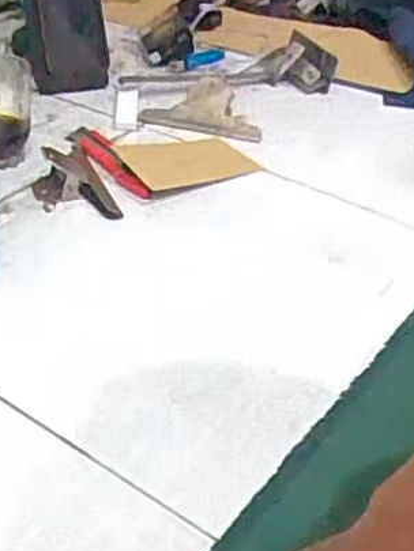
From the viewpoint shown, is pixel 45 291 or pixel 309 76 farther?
pixel 309 76

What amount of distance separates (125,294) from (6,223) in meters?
0.134

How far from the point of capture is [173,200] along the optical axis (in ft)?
2.403

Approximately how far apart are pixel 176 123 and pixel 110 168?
0.129m

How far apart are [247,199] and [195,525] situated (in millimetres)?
377

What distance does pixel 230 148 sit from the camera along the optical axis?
0.819m

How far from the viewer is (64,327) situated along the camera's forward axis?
607 millimetres

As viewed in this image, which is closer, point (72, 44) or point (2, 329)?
point (2, 329)

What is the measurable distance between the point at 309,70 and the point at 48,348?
1.780 feet

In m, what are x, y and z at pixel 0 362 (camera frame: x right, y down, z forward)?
(-0.153, 0.065, 0.557)

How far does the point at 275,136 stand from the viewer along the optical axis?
0.848 meters

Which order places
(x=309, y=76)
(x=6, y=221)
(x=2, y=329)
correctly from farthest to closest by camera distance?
(x=309, y=76), (x=6, y=221), (x=2, y=329)

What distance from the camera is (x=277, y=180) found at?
78.1 centimetres

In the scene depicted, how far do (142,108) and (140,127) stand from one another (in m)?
0.037

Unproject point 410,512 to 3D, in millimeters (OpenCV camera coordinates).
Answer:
(91, 106, 342)

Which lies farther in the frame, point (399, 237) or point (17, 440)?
point (399, 237)

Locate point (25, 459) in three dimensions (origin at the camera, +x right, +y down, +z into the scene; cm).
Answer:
(-11.6, 11.7, 47.6)

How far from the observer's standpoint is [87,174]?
726mm

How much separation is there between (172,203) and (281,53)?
351mm

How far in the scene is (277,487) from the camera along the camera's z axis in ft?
1.541

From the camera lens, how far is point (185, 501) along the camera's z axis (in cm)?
46.2

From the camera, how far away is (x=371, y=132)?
895 millimetres

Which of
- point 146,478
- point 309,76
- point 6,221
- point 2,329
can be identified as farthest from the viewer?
point 309,76
